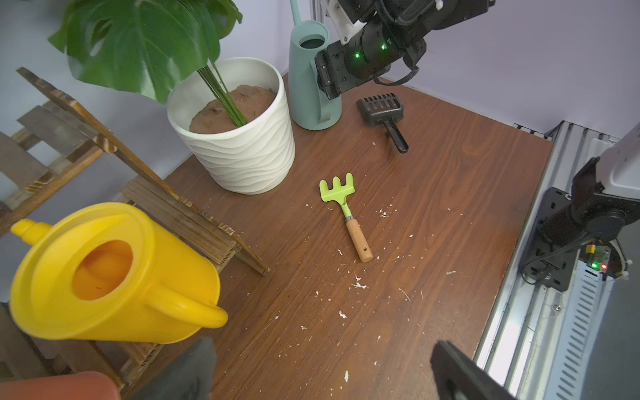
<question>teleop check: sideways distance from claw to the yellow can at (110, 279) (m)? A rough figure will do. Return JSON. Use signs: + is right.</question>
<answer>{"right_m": -0.16}</answer>
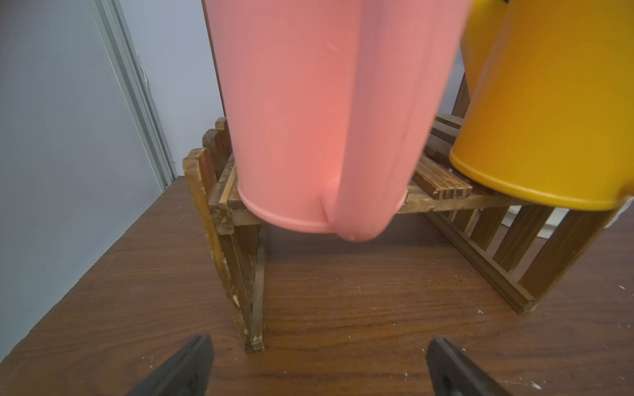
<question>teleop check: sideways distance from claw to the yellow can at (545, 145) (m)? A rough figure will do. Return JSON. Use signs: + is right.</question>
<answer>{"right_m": 0.12}</answer>
